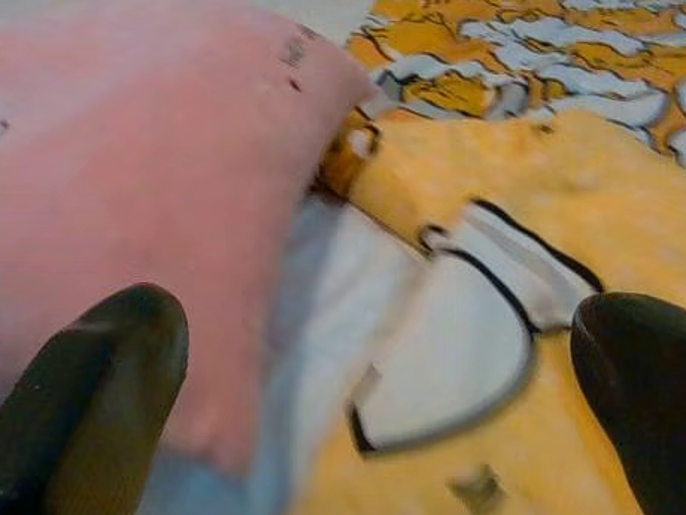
Checking: how far is the point at x=15, y=144 from my camera right now?

0.268 meters

How far apart, point to point, are the blanket at pixel x=531, y=245 and the point at x=343, y=303?

0.111 meters

Roughly how far is the point at x=81, y=157 from the point at x=212, y=153 in the actual scene?

0.063 meters

Farther one, the point at x=81, y=157 or the blanket at pixel x=531, y=245?

The blanket at pixel x=531, y=245

